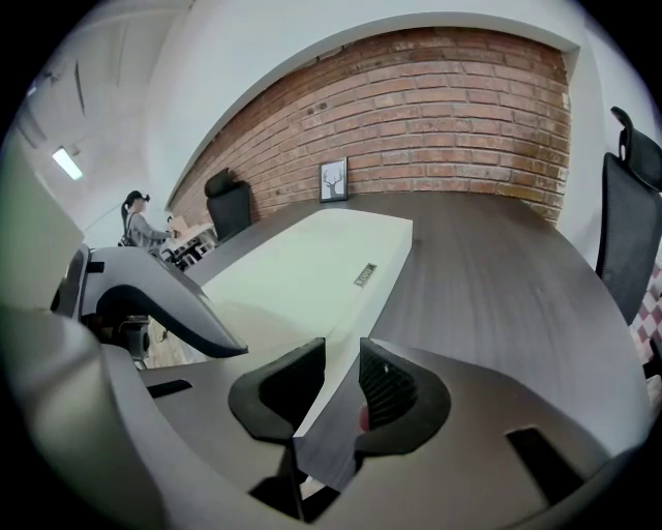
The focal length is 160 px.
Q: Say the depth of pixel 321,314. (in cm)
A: Its depth is about 13.2 centimeters.
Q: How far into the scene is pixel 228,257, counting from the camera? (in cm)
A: Estimated at 46.9 centimeters.
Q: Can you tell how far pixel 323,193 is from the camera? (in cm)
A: Roughly 71.9 centimeters.
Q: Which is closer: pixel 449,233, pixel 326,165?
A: Pixel 449,233.
